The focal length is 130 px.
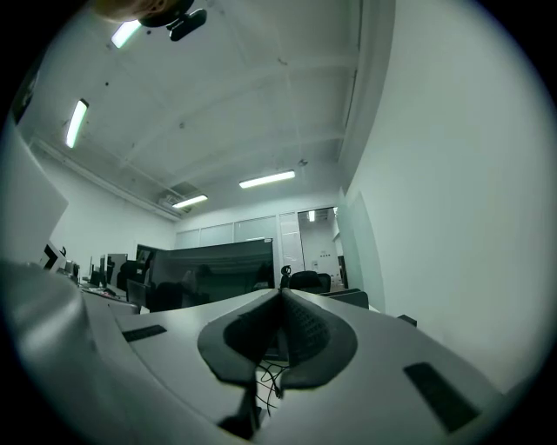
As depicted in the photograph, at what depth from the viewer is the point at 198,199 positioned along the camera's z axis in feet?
11.184

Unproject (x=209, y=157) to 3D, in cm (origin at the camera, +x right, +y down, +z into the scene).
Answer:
(-202.1, -188.6, 320.3)

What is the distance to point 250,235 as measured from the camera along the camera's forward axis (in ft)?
12.399

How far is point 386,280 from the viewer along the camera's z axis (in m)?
1.682

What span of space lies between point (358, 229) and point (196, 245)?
15.923 feet

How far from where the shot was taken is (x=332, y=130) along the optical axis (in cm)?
277.9

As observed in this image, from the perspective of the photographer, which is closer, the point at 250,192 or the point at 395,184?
the point at 395,184

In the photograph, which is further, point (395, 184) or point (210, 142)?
point (210, 142)

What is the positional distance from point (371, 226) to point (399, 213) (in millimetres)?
823

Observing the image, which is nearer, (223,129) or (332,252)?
(223,129)

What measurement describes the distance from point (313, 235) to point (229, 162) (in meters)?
3.224

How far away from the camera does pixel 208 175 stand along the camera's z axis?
12.627ft

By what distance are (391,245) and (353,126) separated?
9.092 feet

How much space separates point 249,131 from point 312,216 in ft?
9.597

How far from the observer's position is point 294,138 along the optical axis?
9.502 ft

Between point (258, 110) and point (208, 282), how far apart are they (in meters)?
3.123

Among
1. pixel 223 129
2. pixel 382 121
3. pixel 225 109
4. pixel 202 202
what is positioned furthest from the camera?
pixel 202 202

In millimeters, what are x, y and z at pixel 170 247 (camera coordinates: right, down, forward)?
(-4476, 909, 4354)

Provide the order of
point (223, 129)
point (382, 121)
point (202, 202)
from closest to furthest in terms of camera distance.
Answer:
point (382, 121), point (223, 129), point (202, 202)

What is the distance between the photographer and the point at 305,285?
1.484 meters

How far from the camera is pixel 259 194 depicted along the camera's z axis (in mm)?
4123

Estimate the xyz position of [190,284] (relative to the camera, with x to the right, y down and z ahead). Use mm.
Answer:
(-369, 243, 445)

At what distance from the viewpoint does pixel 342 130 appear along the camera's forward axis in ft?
8.963
